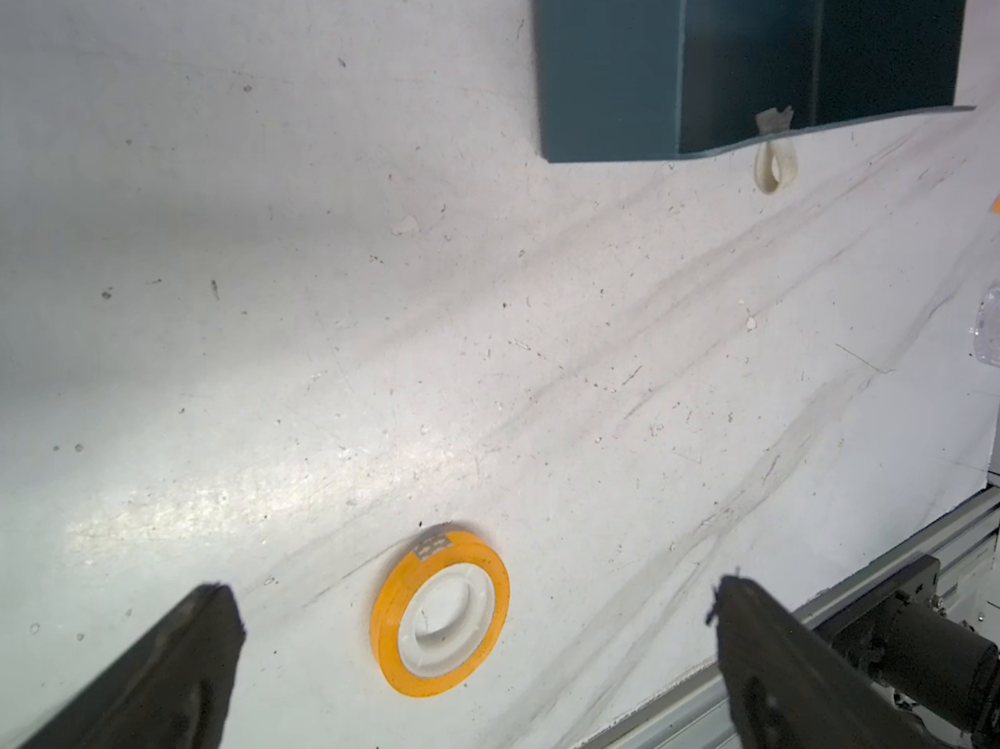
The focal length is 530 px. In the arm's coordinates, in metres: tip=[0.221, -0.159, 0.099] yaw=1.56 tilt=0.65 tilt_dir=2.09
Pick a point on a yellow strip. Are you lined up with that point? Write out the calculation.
Yellow strip: pixel (447, 550)
Spot straight below the gripper: (307, 438)
Error right in the image ≈ 0.047 m
Error up in the image ≈ -0.050 m
Image right, in the arm's axes = (cos(yaw), sin(yaw)) = (cos(1.56), sin(1.56)) = (0.011, 1.000)
Image up, in the arm's axes = (-sin(yaw), cos(yaw)) = (-1.000, 0.011)
Move = error right · image right + error up · image up = 0.047 · (0.011, 1.000) + (-0.050) · (-1.000, 0.011) = (0.051, 0.046) m
Target = tip + move = (0.221, -0.159) + (0.051, 0.046) = (0.272, -0.113) m
Length of the move = √(0.051² + 0.046²) = 0.069 m
Lined up (within 0.02 m)? 0.069 ≥ 0.02, so no
